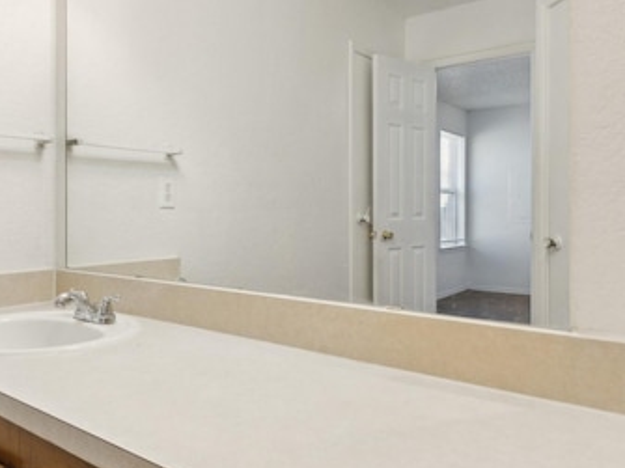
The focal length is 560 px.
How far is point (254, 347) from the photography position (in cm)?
114

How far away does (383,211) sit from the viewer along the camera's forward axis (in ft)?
3.79

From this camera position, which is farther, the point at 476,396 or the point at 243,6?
the point at 243,6

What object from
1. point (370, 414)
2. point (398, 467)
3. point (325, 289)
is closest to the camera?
point (398, 467)

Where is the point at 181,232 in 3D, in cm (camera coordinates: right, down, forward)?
(-34, 0, 143)

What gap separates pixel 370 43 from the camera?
116 cm

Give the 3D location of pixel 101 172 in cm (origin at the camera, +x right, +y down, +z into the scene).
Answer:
(-61, -18, 155)

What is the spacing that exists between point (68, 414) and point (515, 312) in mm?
706

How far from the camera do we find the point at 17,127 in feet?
4.88

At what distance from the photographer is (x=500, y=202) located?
1036 millimetres

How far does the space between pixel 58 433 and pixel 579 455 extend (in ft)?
2.06

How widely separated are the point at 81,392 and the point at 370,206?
65cm

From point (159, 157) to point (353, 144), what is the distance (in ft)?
1.85

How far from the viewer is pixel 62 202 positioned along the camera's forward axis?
1.60 m

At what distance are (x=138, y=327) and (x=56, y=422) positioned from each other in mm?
555

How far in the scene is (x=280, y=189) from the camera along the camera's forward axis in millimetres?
1274

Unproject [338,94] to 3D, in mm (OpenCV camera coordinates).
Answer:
(48, -297, 1212)

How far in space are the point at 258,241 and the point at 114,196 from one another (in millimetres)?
513

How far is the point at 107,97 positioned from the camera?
1.53 m

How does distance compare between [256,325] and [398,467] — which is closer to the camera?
[398,467]

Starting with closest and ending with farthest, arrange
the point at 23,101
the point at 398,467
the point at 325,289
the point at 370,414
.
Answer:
the point at 398,467 → the point at 370,414 → the point at 325,289 → the point at 23,101

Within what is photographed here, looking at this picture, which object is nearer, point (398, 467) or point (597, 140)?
point (398, 467)

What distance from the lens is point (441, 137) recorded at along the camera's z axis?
43.0 inches
